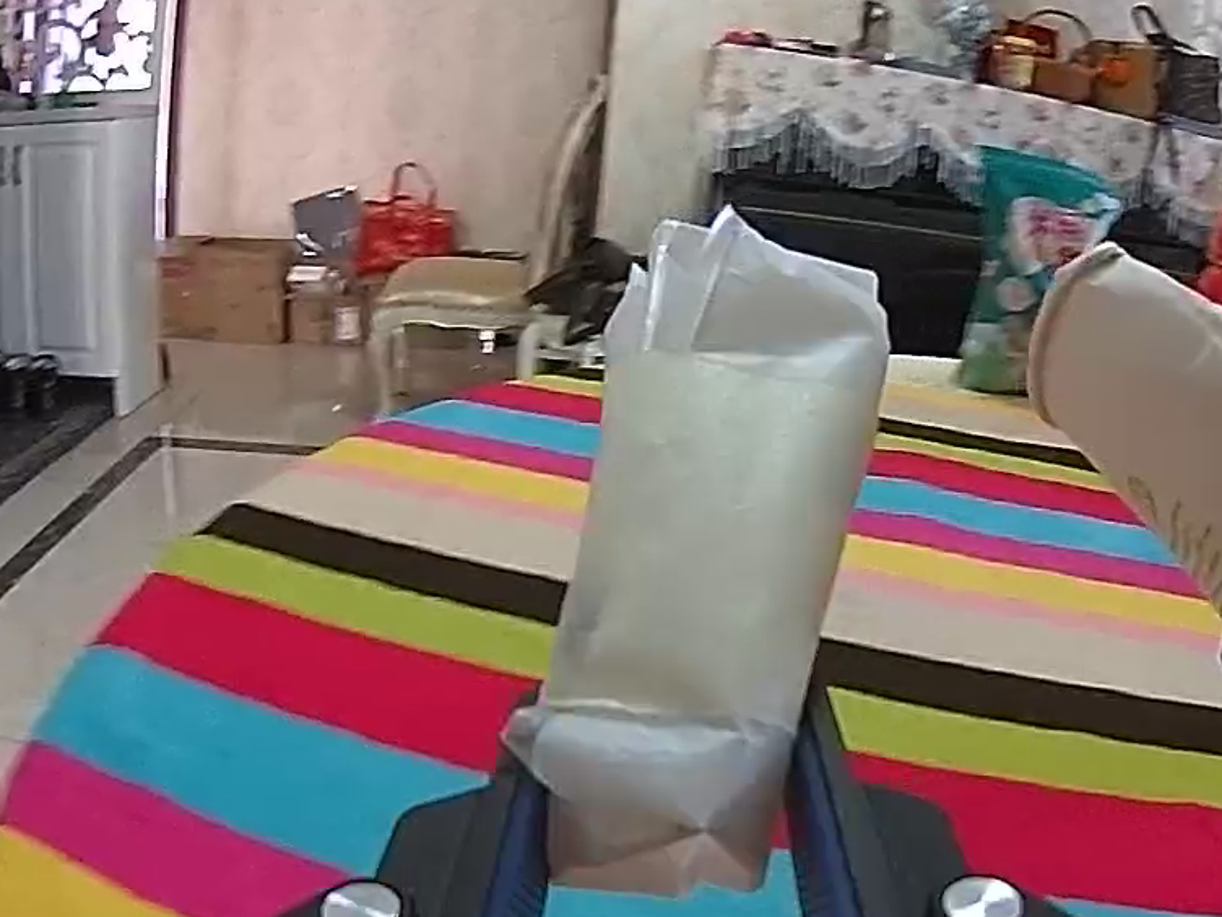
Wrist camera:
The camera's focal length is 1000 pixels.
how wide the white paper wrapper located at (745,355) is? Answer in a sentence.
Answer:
The width of the white paper wrapper located at (745,355) is 0.029m.
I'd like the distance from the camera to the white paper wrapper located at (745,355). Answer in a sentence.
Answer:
Looking through the camera, the white paper wrapper located at (745,355) is about 0.127m away.
